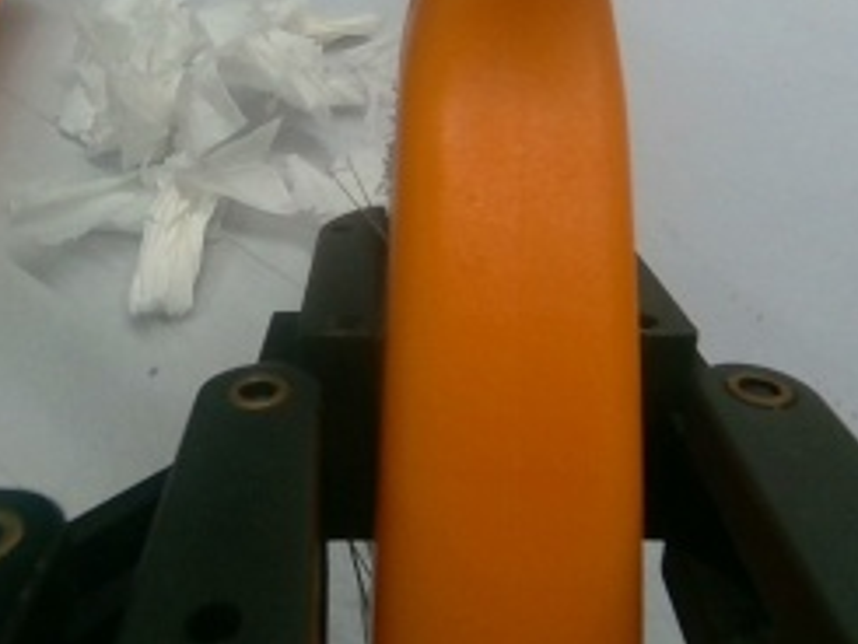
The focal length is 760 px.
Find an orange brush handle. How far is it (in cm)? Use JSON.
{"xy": [513, 428], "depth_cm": 6.7}
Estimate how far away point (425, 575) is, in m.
0.064
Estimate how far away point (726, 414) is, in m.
0.070
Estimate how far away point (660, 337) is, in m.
0.080
